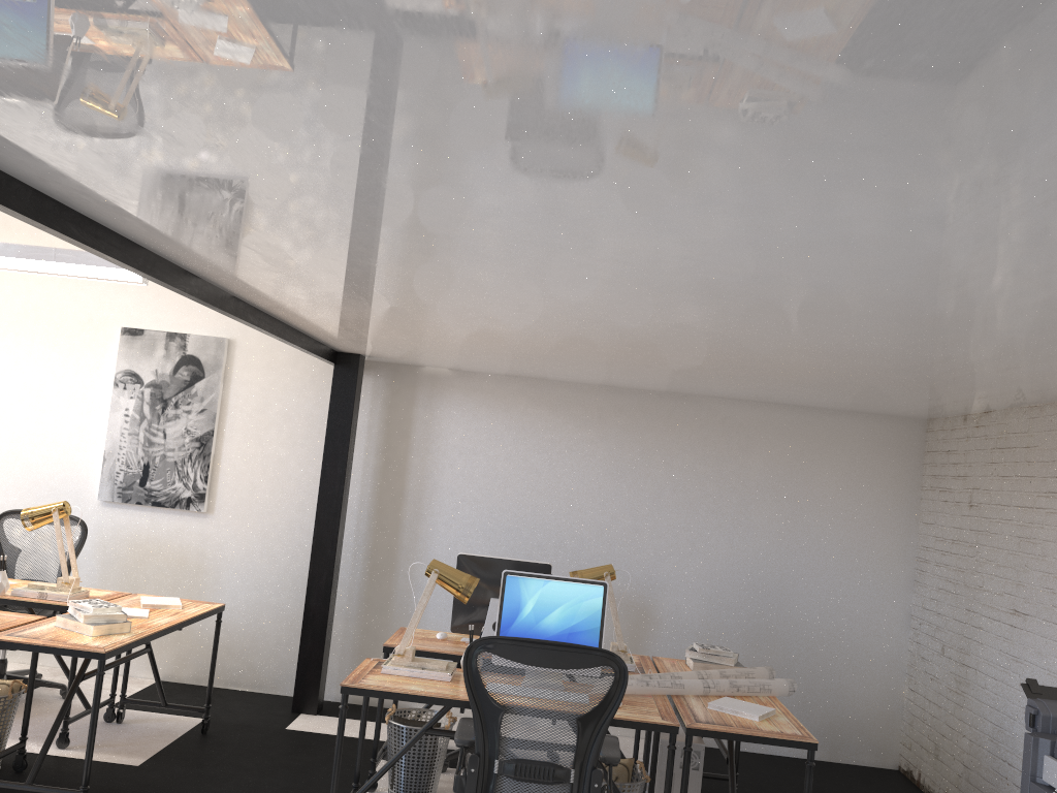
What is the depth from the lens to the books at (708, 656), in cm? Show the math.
Opposite edges: (686, 652), (738, 657)
Real size across the view ≈ 27.9 cm
Size in the image = √((738 − 686)² + (657 − 652)²) = 52 px
Focal length ≈ 920 px
Distance from the camera = focal length × real size ÷ size in the image = 920 × 27.9 ÷ 52 = 493.6 cm
